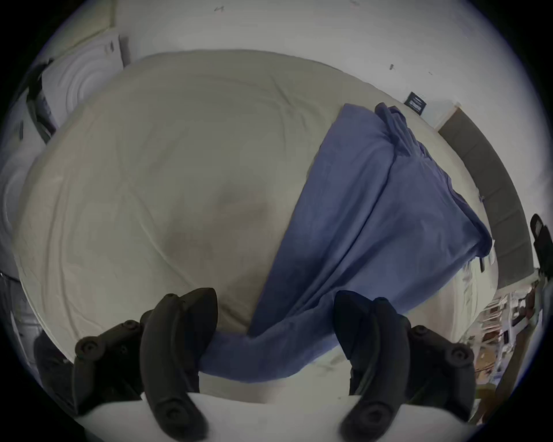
1. Q: distance between the point at (379, 205) and the point at (359, 96), in centimetres? Roughly is fine. Spell it out.
forty-three centimetres
2. I'm checking: the point at (359, 96) further than 28 centimetres from the camera? Write 1 for yes and 0 for no.
1
3. distance the point at (414, 220) and the point at (136, 252)
In centimetres, please. Roughly is fine. Spell it out.
thirty-three centimetres
4. Which has more distance from the camera: the point at (365, 89) or the point at (391, 238)?
the point at (365, 89)
5. Please tell me the depth of the point at (414, 220) as seen from the camera. In centimetres, please. Roughly is fine. Spell it out.
eighteen centimetres
